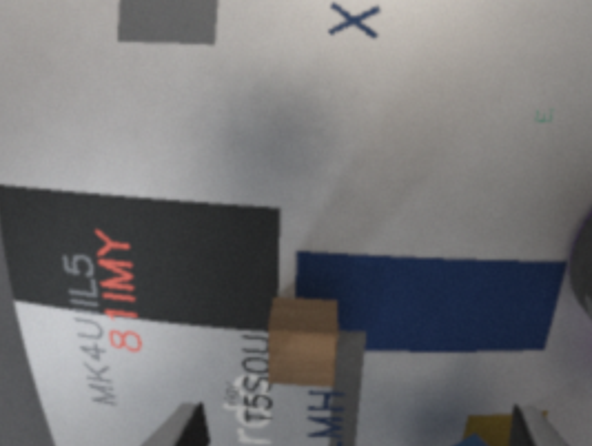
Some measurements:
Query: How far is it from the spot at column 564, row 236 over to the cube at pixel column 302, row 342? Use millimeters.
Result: 107 millimeters
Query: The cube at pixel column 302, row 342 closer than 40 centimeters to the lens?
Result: yes
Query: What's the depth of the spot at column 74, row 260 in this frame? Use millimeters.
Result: 204 millimeters
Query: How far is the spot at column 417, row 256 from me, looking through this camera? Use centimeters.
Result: 19.3 centimeters
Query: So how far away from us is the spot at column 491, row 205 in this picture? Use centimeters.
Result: 18.4 centimeters
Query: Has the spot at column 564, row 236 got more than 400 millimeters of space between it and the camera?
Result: no
